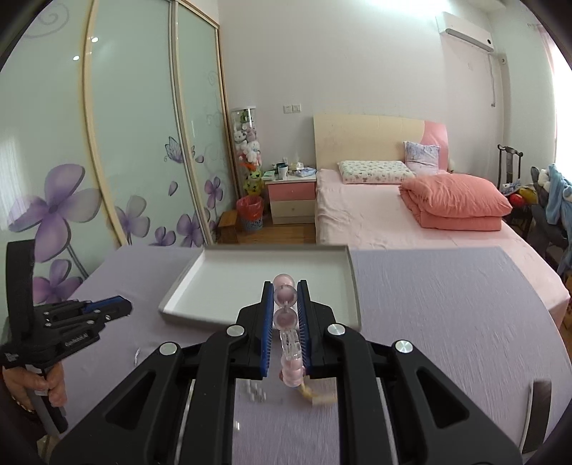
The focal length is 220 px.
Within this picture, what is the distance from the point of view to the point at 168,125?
1.200 metres

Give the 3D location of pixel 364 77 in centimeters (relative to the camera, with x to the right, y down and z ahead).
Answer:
(79.2, -154.6, 170.5)

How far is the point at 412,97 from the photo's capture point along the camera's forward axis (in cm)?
170.4

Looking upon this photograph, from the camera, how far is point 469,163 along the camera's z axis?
6.186ft

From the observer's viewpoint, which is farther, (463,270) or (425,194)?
(425,194)

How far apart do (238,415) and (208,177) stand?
1.825 meters

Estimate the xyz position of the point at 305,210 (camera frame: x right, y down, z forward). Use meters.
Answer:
(0.186, -0.210, 2.100)

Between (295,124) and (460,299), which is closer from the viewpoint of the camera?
(460,299)

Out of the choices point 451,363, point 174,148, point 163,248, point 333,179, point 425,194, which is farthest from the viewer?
point 333,179

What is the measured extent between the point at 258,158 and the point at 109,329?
6.682ft

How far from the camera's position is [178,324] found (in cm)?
32.5

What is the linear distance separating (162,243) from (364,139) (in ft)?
6.511

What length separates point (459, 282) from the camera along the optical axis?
1.099ft

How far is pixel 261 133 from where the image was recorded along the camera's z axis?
213.2cm

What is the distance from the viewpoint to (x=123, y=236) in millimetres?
833

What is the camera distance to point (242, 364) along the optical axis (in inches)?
2.37

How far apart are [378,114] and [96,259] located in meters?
2.489

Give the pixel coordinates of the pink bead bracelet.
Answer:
(284, 297)
